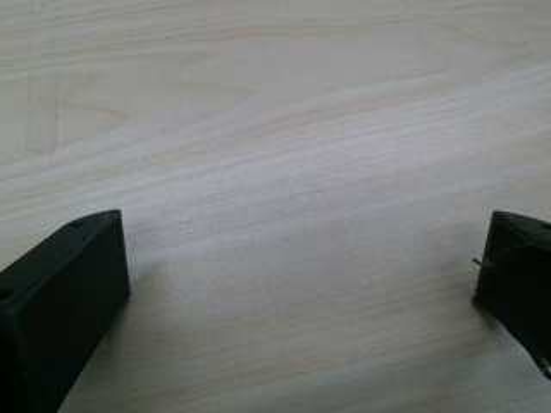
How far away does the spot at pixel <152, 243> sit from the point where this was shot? approx. 10.6 centimeters
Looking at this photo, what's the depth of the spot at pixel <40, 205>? approx. 11.1 centimeters
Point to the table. <291, 129>
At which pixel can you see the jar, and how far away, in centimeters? not in the image
